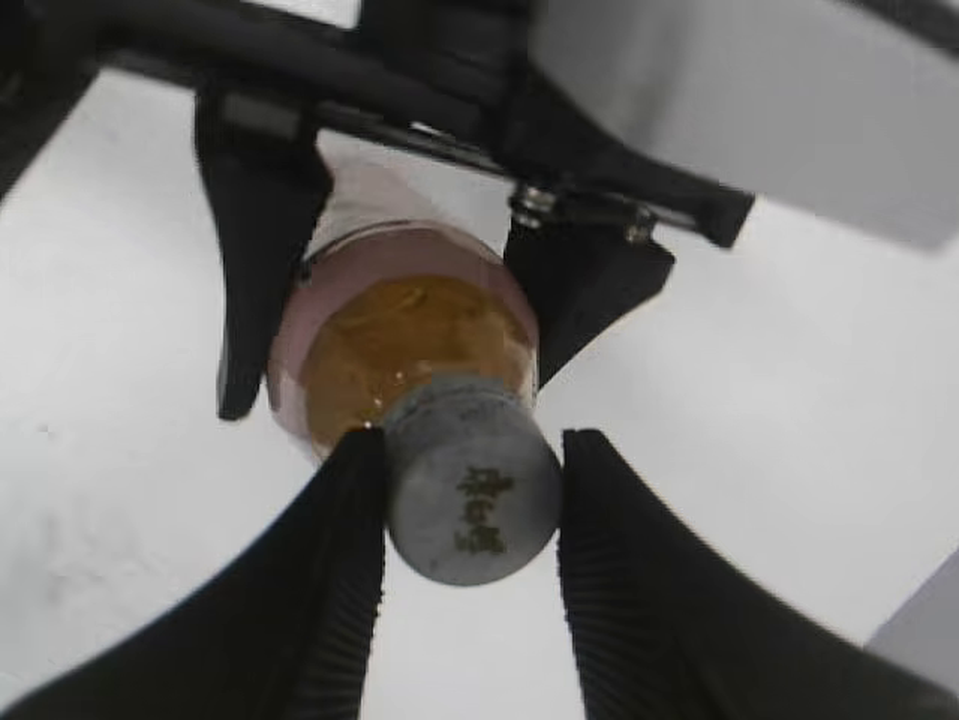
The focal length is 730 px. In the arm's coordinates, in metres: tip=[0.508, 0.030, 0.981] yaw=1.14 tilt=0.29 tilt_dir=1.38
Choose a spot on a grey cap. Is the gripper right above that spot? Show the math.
Grey cap: at (477, 503)
Going straight down, the gripper lands at: (476, 486)
Error right in the image ≈ -0.003 m
Error up in the image ≈ 0.005 m (measured in the arm's xy plane; from this camera angle, the point appears below the landing spot)
Image right, in the arm's axes = (cos(yaw), sin(yaw)) = (cos(1.14), sin(1.14)) = (0.418, 0.909)
Image up, in the arm's axes = (-sin(yaw), cos(yaw)) = (-0.909, 0.418)
Move = error right * image right + error up * image up = -0.003 * (0.418, 0.909) + 0.005 * (-0.909, 0.418) = (-0.006, -0.001) m
Target = tip + move = (0.508, 0.030) + (-0.006, -0.001) = (0.502, 0.029) m
Length of the move = sqrt((-0.006)^2 + (-0.001)^2) = 0.006 m
Lined up (within 0.02 m)? 0.006 < 0.02, so yes
